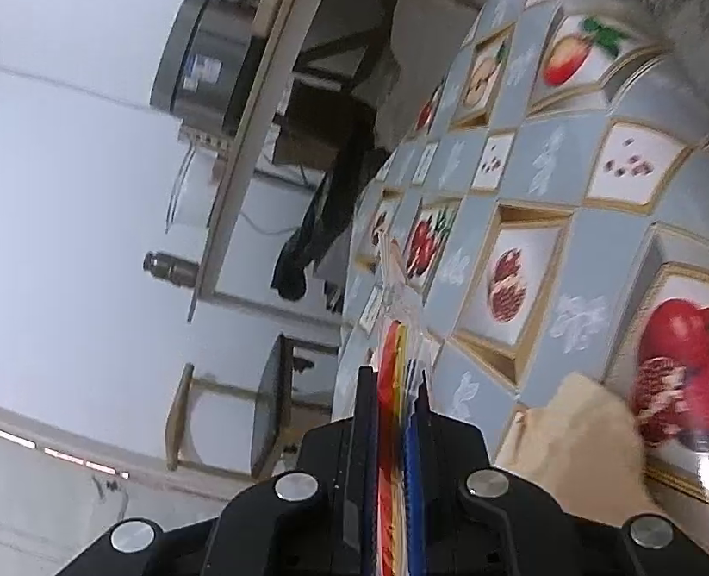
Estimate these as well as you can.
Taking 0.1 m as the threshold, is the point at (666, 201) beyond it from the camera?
Yep

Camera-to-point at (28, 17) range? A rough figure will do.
2.0 m

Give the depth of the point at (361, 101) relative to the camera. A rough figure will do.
1.5 m

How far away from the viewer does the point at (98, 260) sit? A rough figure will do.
2.0 m

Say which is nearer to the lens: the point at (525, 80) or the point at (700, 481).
The point at (700, 481)

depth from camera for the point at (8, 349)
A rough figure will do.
1.7 m

